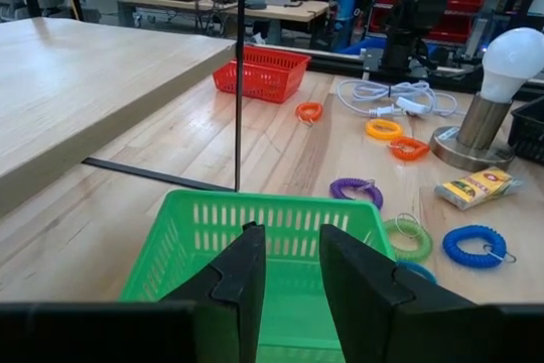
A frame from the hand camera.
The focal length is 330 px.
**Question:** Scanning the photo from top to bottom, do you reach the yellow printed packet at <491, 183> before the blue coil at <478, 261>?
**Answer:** Yes.

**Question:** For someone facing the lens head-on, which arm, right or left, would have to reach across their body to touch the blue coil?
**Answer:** Right.

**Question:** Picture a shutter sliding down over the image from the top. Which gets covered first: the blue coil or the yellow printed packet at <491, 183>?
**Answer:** The yellow printed packet.

